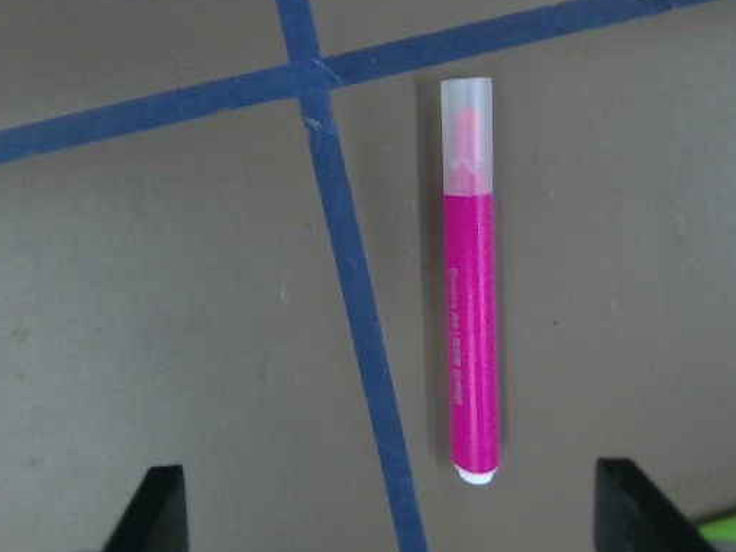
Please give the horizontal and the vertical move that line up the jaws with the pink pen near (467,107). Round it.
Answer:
3 centimetres right and 9 centimetres up
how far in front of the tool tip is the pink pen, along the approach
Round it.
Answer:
5 centimetres
